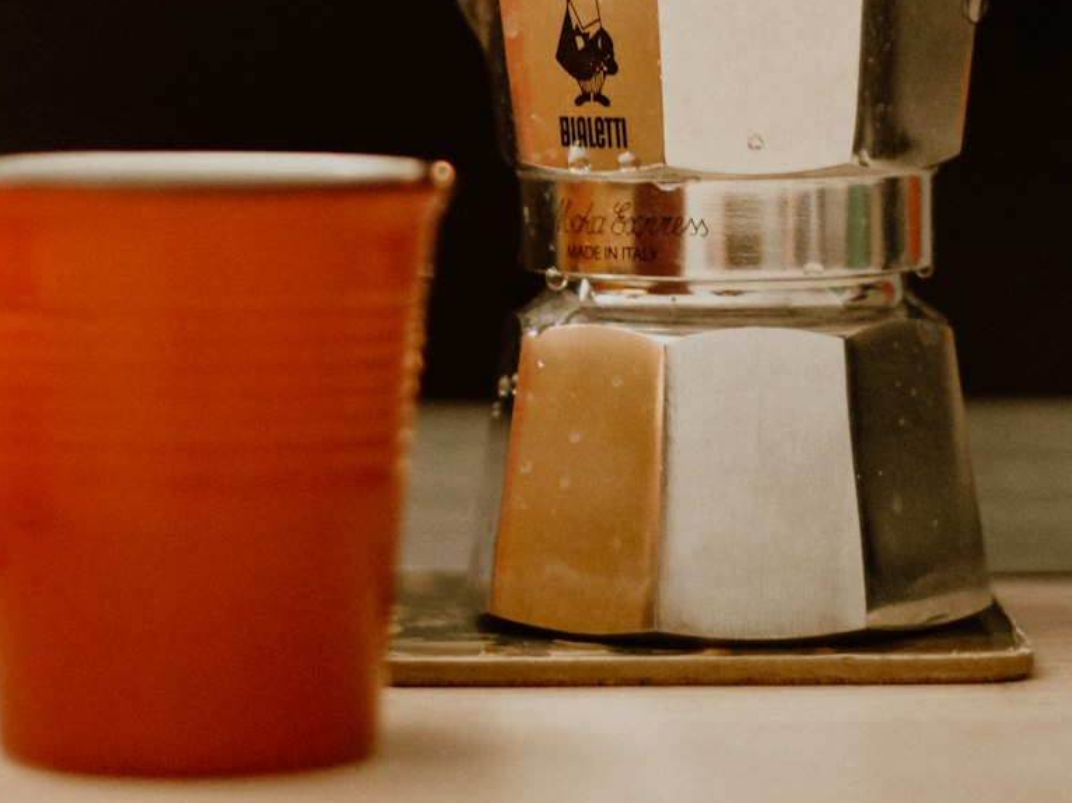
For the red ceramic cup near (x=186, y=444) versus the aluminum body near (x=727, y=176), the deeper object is the aluminum body.
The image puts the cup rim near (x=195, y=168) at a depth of 47.3 cm.
